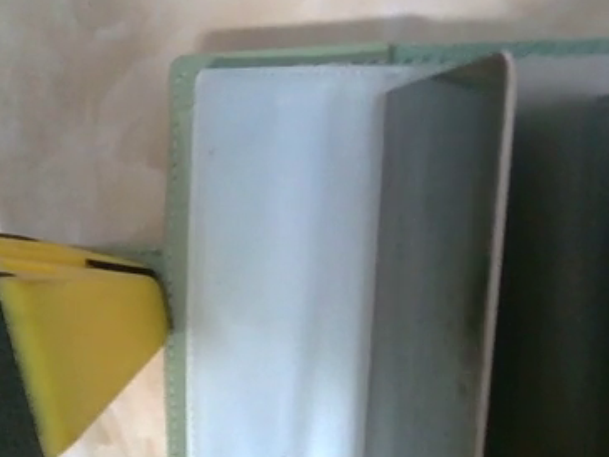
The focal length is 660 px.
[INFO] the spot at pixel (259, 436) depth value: 0.143 meters
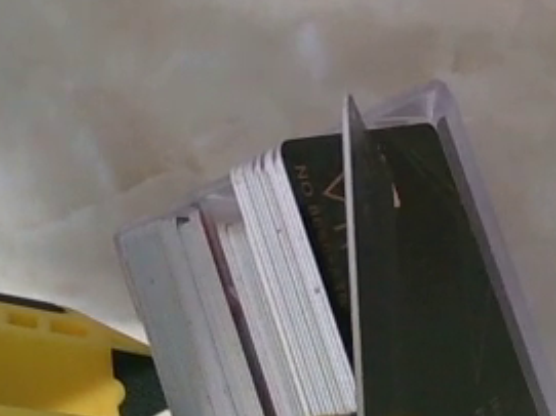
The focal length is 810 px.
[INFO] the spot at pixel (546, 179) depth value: 0.198 meters
